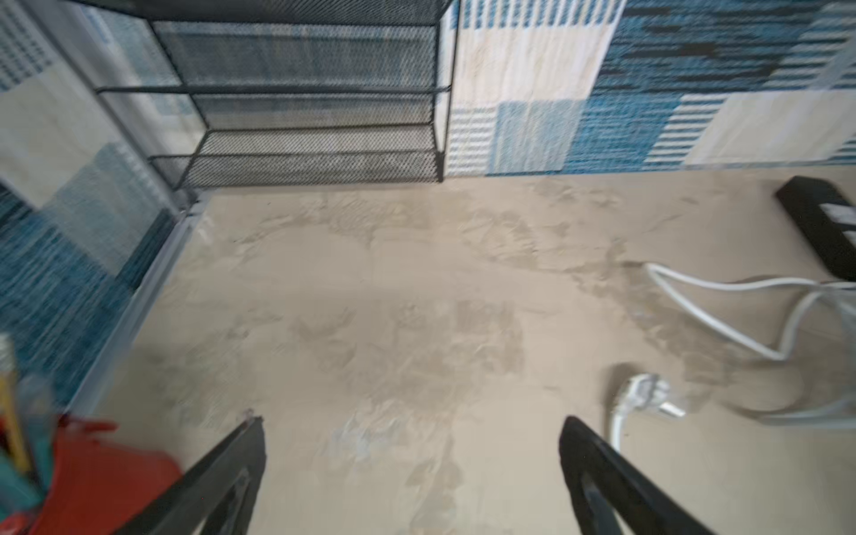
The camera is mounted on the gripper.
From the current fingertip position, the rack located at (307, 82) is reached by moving 0.127 metres left, 0.103 metres up and 0.347 metres forward.
